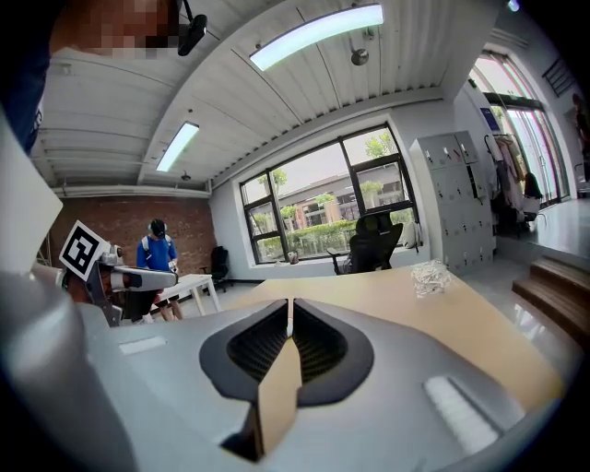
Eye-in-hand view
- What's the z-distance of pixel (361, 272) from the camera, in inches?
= 44.1
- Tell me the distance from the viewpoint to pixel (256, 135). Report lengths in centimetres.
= 212.5
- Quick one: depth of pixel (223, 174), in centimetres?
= 303.8
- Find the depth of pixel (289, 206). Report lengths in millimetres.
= 2874
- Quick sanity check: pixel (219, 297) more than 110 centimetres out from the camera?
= yes
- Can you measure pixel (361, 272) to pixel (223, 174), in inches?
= 136.4
